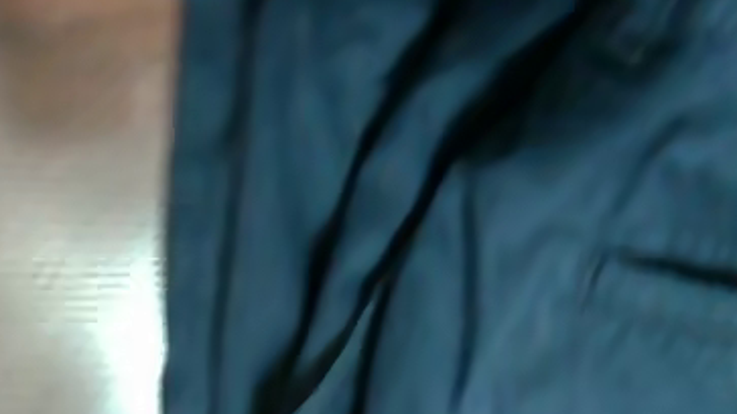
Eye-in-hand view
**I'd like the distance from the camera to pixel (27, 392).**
That's 0.164 m.

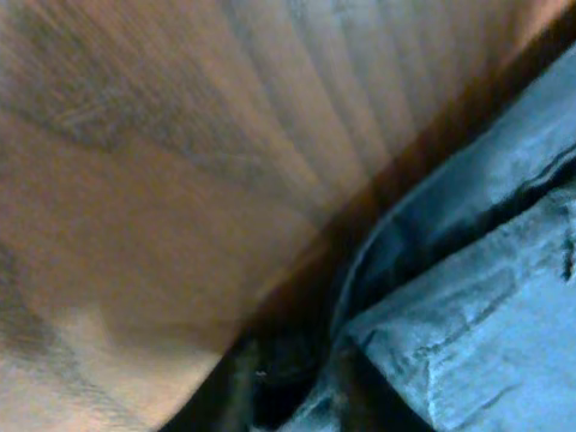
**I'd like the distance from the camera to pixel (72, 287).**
That's 0.068 m.

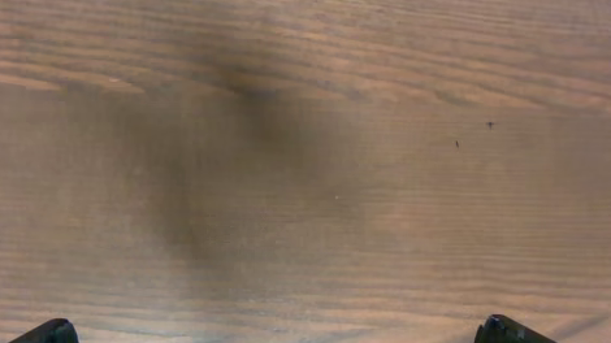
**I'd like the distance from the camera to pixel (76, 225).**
That's 0.285 m.

